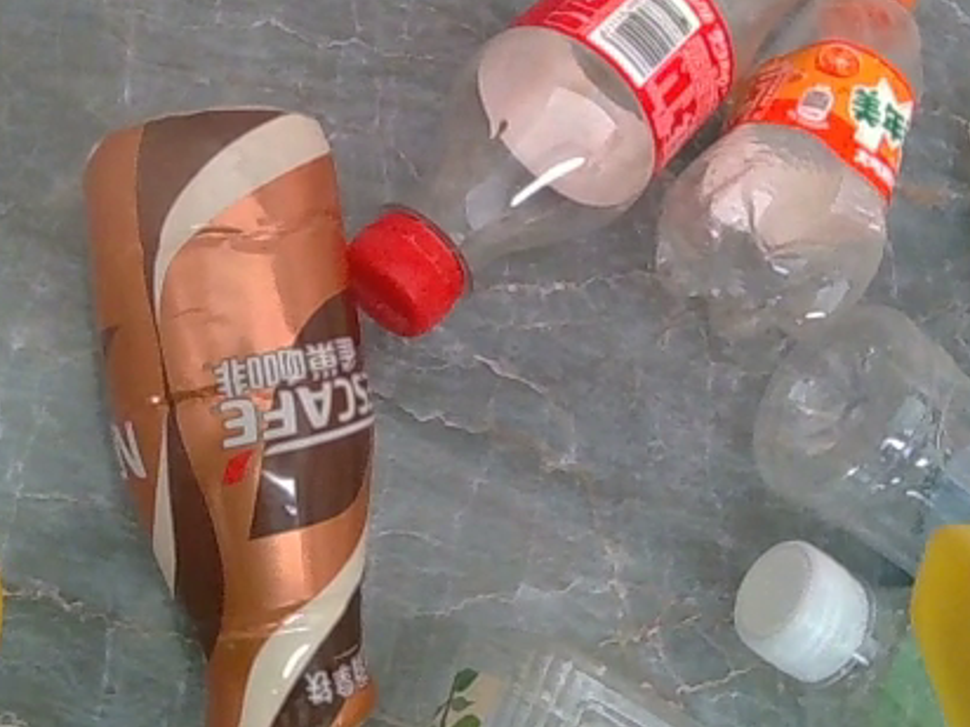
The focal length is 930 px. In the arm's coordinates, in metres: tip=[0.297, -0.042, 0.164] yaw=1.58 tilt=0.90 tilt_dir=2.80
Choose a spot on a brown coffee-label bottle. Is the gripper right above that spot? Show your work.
Brown coffee-label bottle: pixel (234, 415)
Spot straight below the gripper: (253, 578)
Gap right in the picture ≈ -0.008 m
Gap up in the picture ≈ 0.031 m
Picture right, in the arm's axes = (cos(yaw), sin(yaw)) = (cos(1.58), sin(1.58)) = (-0.009, 1.000)
Picture up, in the arm's axes = (-sin(yaw), cos(yaw)) = (-1.000, -0.009)
Move = gap right * picture right + gap up * picture up = -0.008 * (-0.009, 1.000) + 0.031 * (-1.000, -0.009) = (-0.031, -0.008) m
Goal = tip + move = (0.297, -0.042) + (-0.031, -0.008) = (0.266, -0.050) m
Distance to move = sqrt((-0.031)^2 + (-0.008)^2) = 0.032 m
Lined up (within 0.02 m)? 0.032 >= 0.02, so no
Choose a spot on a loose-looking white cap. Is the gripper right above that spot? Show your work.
Loose-looking white cap: pixel (804, 608)
Spot straight below the gripper: (253, 578)
Gap right in the picture ≈ 0.140 m
Gap up in the picture ≈ -0.008 m
Picture right, in the arm's axes = (cos(yaw), sin(yaw)) = (cos(1.58), sin(1.58)) = (-0.009, 1.000)
Picture up, in the arm's axes = (-sin(yaw), cos(yaw)) = (-1.000, -0.009)
Move = gap right * picture right + gap up * picture up = 0.140 * (-0.009, 1.000) + (-0.008) * (-1.000, -0.009) = (0.007, 0.140) m
Goal = tip + move = (0.297, -0.042) + (0.007, 0.140) = (0.304, 0.098) m
Distance to move = sqrt(0.007^2 + 0.140^2) = 0.140 m
Lined up (within 0.02 m)? 0.140 >= 0.02, so no
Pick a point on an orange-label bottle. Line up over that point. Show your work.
Orange-label bottle: pixel (799, 132)
Spot straight below the gripper: (253, 578)
Gap right in the picture ≈ 0.149 m
Gap up in the picture ≈ 0.122 m
Picture right, in the arm's axes = (cos(yaw), sin(yaw)) = (cos(1.58), sin(1.58)) = (-0.009, 1.000)
Picture up, in the arm's axes = (-sin(yaw), cos(yaw)) = (-1.000, -0.009)
Move = gap right * picture right + gap up * picture up = 0.149 * (-0.009, 1.000) + 0.122 * (-1.000, -0.009) = (-0.123, 0.148) m
Goal = tip + move = (0.297, -0.042) + (-0.123, 0.148) = (0.174, 0.106) m
Distance to move = sqrt((-0.123)^2 + 0.148^2) = 0.192 m
Lined up already (within 0.02 m)? 0.192 >= 0.02, so no
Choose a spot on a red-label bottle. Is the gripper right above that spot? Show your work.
Red-label bottle: pixel (610, 83)
Spot straight below the gripper: (253, 578)
Gap right in the picture ≈ 0.083 m
Gap up in the picture ≈ 0.122 m
Picture right, in the arm's axes = (cos(yaw), sin(yaw)) = (cos(1.58), sin(1.58)) = (-0.009, 1.000)
Picture up, in the arm's axes = (-sin(yaw), cos(yaw)) = (-1.000, -0.009)
Move = gap right * picture right + gap up * picture up = 0.083 * (-0.009, 1.000) + 0.122 * (-1.000, -0.009) = (-0.123, 0.082) m
Goal = tip + move = (0.297, -0.042) + (-0.123, 0.082) = (0.174, 0.040) m
Distance to move = sqrt((-0.123)^2 + 0.082^2) = 0.148 m
Lined up (within 0.02 m)? 0.148 >= 0.02, so no
